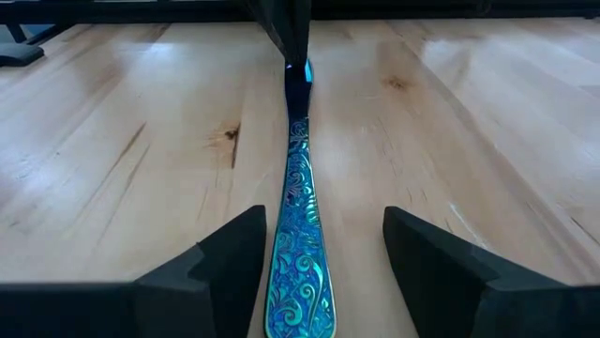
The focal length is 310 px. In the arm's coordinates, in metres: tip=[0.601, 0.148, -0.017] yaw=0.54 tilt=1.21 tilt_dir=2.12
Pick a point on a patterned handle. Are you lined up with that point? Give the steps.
Patterned handle: at (301, 309)
Spot straight below the gripper: (327, 230)
Error right in the image ≈ -0.010 m
Error up in the image ≈ -0.032 m
Image right, in the arm's axes = (cos(yaw), sin(yaw)) = (cos(0.54), sin(0.54)) = (0.858, 0.514)
Image up, in the arm's axes = (-sin(yaw), cos(yaw)) = (-0.514, 0.858)
Move = error right × image right + error up × image up = -0.010 × (0.858, 0.514) + (-0.032) × (-0.514, 0.858) = (0.008, -0.033) m
Target = tip + move = (0.601, 0.148) + (0.008, -0.033) = (0.609, 0.115) m
Distance to move = √(0.008² + (-0.033)²) = 0.034 m
Lined up (within 0.02 m)? 0.034 ≥ 0.02, so no
